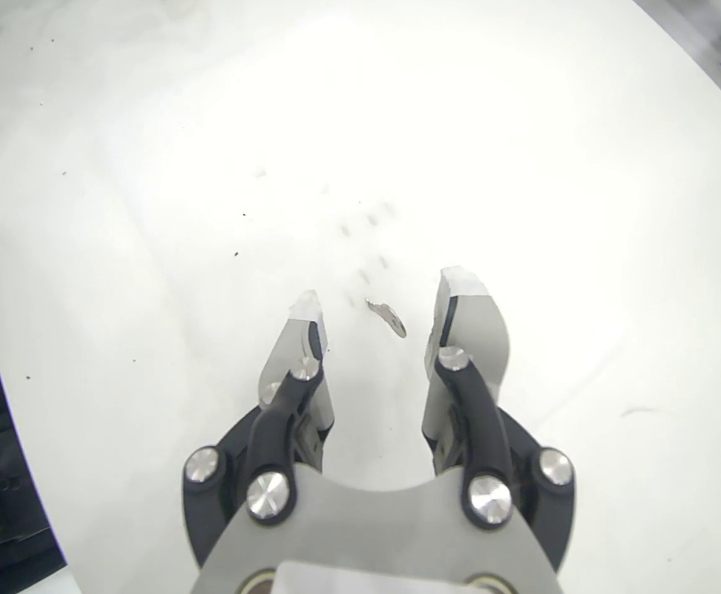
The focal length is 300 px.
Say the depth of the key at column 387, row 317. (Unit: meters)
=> 0.168 m
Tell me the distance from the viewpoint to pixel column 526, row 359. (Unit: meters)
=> 0.166 m
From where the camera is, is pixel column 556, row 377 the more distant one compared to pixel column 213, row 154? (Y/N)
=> N
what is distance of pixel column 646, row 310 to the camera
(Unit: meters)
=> 0.175 m
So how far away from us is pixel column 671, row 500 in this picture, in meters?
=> 0.149 m
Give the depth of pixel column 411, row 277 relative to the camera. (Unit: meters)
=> 0.174 m
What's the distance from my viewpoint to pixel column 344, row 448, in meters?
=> 0.152 m
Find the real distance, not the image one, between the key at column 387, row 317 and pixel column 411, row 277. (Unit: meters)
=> 0.028 m
